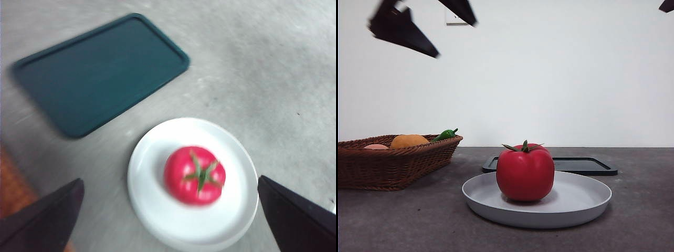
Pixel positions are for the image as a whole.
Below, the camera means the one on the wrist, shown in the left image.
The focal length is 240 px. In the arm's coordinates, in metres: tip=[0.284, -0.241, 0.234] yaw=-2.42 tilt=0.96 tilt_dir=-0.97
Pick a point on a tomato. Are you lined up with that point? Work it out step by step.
Tomato: at (195, 175)
Spot straight below the gripper: (144, 244)
Error right in the image: about 0.053 m
Error up in the image: about 0.069 m
Image right, in the arm's axes = (cos(yaw), sin(yaw)) = (cos(-2.42), sin(-2.42)) = (-0.751, -0.661)
Image up, in the arm's axes = (-sin(yaw), cos(yaw)) = (0.661, -0.751)
Move = error right * image right + error up * image up = 0.053 * (-0.751, -0.661) + 0.069 * (0.661, -0.751) = (0.006, -0.087) m
Target = tip + move = (0.284, -0.241) + (0.006, -0.087) = (0.290, -0.328) m
Length of the move = sqrt(0.006^2 + (-0.087)^2) = 0.087 m
Lined up (within 0.02 m)? 0.087 >= 0.02, so no
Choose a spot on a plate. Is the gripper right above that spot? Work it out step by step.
Plate: at (152, 178)
Spot straight below the gripper: (144, 244)
Error right in the image: about 0.005 m
Error up in the image: about 0.081 m
Image right, in the arm's axes = (cos(yaw), sin(yaw)) = (cos(-2.42), sin(-2.42)) = (-0.751, -0.661)
Image up, in the arm's axes = (-sin(yaw), cos(yaw)) = (0.661, -0.751)
Move = error right * image right + error up * image up = 0.005 * (-0.751, -0.661) + 0.081 * (0.661, -0.751) = (0.050, -0.064) m
Target = tip + move = (0.284, -0.241) + (0.050, -0.064) = (0.334, -0.305) m
Length of the move = sqrt(0.050^2 + (-0.064)^2) = 0.081 m
Lined up (within 0.02 m)? 0.081 >= 0.02, so no
